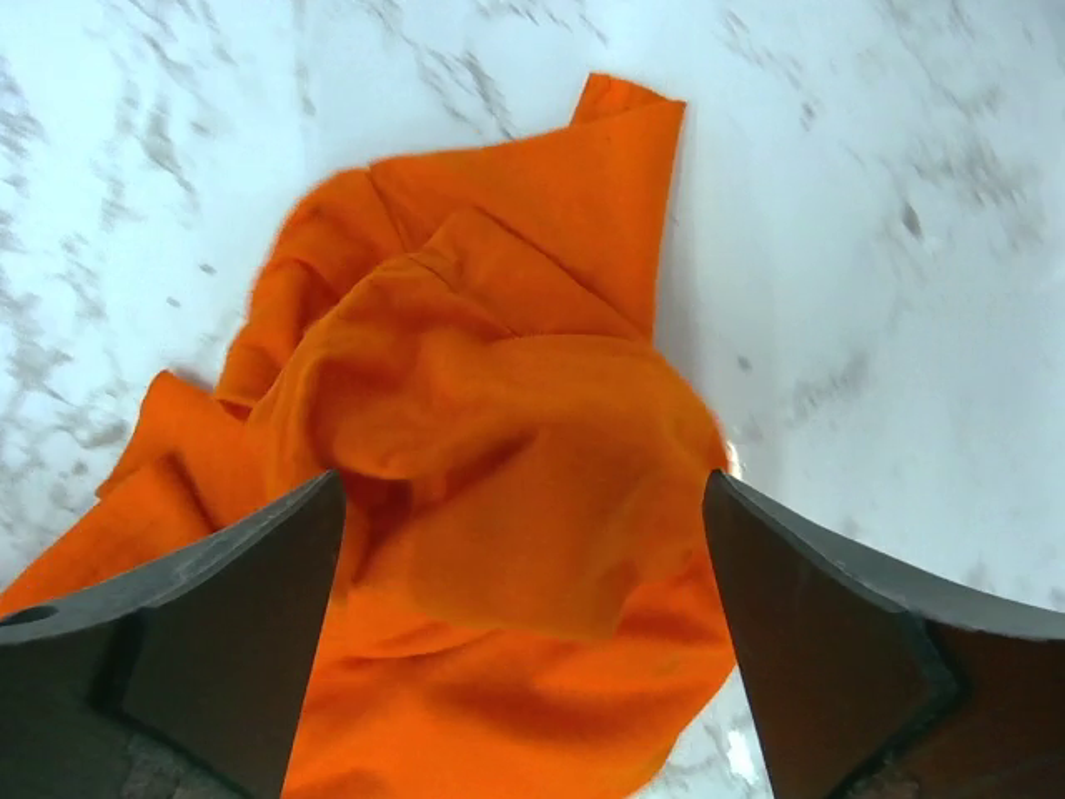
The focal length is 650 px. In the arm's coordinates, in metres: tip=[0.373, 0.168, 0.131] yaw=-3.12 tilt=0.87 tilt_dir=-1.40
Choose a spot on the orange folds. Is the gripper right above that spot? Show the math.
Orange folds: at (500, 450)
Where the gripper would land: (561, 460)
Gap right in the image ≈ -0.021 m
Gap up in the image ≈ 0.003 m
Image right, in the arm's axes = (cos(yaw), sin(yaw)) = (cos(-3.12), sin(-3.12)) = (-1.000, -0.022)
Image up, in the arm's axes = (-sin(yaw), cos(yaw)) = (0.022, -1.000)
Move = gap right × image right + gap up × image up = -0.021 × (-1.000, -0.022) + 0.003 × (0.022, -1.000) = (0.021, -0.003) m
Goal = tip + move = (0.373, 0.168) + (0.021, -0.003) = (0.394, 0.165) m
Distance to move = √(0.021² + (-0.003)²) = 0.021 m
Lined up (within 0.02 m)? 0.021 ≥ 0.02, so no
